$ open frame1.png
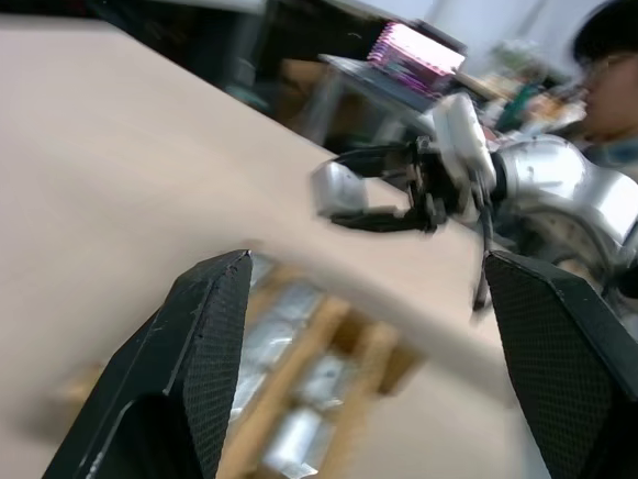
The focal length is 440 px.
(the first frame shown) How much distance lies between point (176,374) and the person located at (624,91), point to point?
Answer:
Approximately 1.025 m.
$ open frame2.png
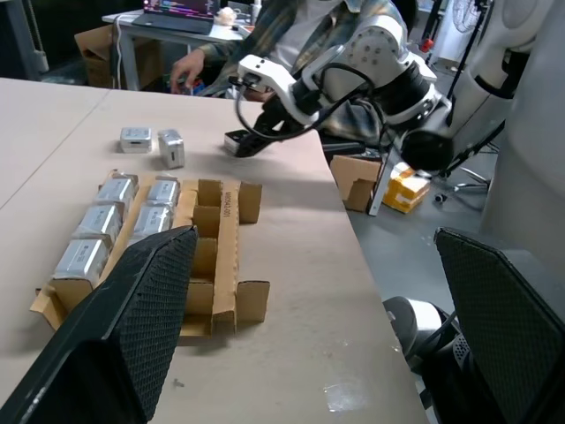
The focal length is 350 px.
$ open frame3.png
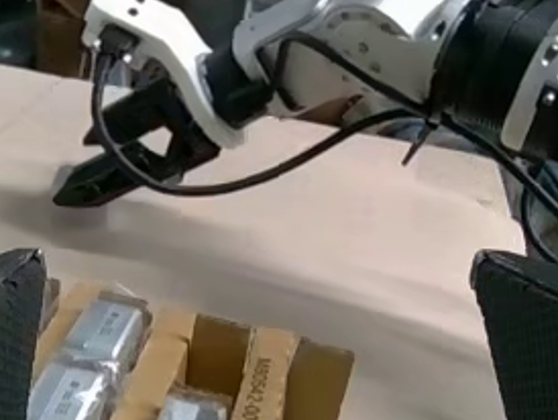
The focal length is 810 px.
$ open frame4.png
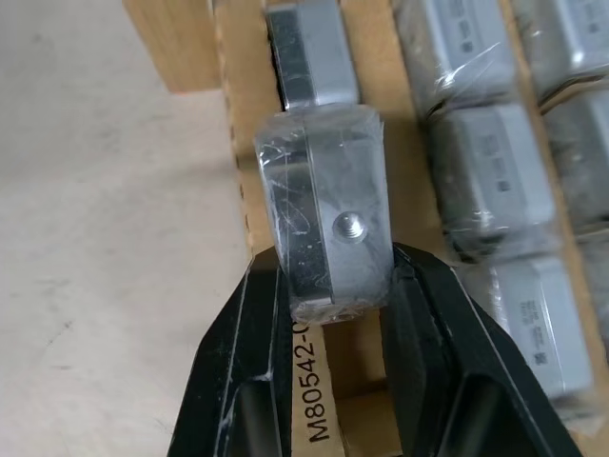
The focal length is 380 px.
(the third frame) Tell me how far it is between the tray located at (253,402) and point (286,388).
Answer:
The distance is about 0.043 m.
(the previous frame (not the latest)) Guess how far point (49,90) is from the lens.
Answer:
0.689 m from the camera.
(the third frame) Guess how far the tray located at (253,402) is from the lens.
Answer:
0.299 m, roughly.
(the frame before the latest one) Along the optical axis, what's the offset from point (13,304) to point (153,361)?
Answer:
My estimate is 0.221 m.
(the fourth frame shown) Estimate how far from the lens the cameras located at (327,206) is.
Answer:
0.077 m from the camera.
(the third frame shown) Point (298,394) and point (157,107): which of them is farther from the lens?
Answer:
Looks like point (157,107).
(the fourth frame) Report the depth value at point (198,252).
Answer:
About 0.155 m.
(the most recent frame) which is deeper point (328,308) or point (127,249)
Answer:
The more distant is point (127,249).
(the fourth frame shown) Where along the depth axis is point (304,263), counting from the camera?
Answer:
Point (304,263) sits about 0.080 m away.
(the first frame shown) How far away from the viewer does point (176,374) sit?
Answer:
Roughly 0.061 m from the viewpoint.
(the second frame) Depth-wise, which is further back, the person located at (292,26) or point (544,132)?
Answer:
The more distant is the person located at (292,26).
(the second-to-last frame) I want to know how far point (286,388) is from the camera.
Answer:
About 0.340 m from the camera.
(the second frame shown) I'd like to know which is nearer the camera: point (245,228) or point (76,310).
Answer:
Going with point (76,310).
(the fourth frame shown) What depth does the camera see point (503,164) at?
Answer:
The depth is 0.105 m.
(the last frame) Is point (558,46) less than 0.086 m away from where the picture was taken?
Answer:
No.
